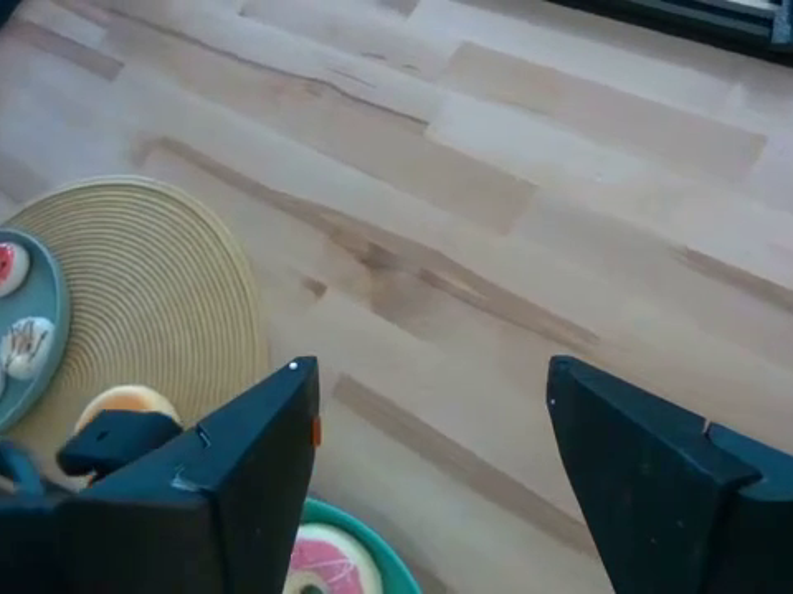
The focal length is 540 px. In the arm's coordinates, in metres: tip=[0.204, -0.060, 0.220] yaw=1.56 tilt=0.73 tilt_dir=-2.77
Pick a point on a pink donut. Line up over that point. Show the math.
Pink donut: at (332, 566)
Where the gripper would land: (537, 439)
Offset right in the picture ≈ -0.113 m
Offset up in the picture ≈ -0.069 m
Picture right, in the arm's axes = (cos(yaw), sin(yaw)) = (cos(1.56), sin(1.56)) = (0.011, 1.000)
Picture up, in the arm's axes = (-sin(yaw), cos(yaw)) = (-1.000, 0.011)
Move = offset right × picture right + offset up × picture up = -0.113 × (0.011, 1.000) + (-0.069) × (-1.000, 0.011) = (0.068, -0.114) m
New position = tip + move = (0.204, -0.060) + (0.068, -0.114) = (0.272, -0.174) m
Length of the move = √(0.068² + (-0.114)²) = 0.133 m
Lined up already (within 0.02 m)? 0.133 ≥ 0.02, so no
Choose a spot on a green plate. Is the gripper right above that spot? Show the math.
Green plate: at (321, 512)
Where the gripper would land: (537, 439)
Offset right in the picture ≈ -0.128 m
Offset up in the picture ≈ -0.041 m
Picture right, in the arm's axes = (cos(yaw), sin(yaw)) = (cos(1.56), sin(1.56)) = (0.011, 1.000)
Picture up, in the arm's axes = (-sin(yaw), cos(yaw)) = (-1.000, 0.011)
Move = offset right × picture right + offset up × picture up = -0.128 × (0.011, 1.000) + (-0.041) × (-1.000, 0.011) = (0.040, -0.128) m
New position = tip + move = (0.204, -0.060) + (0.040, -0.128) = (0.244, -0.188) m
Length of the move = √(0.040² + (-0.128)²) = 0.134 m
Lined up (within 0.02 m)? 0.134 ≥ 0.02, so no
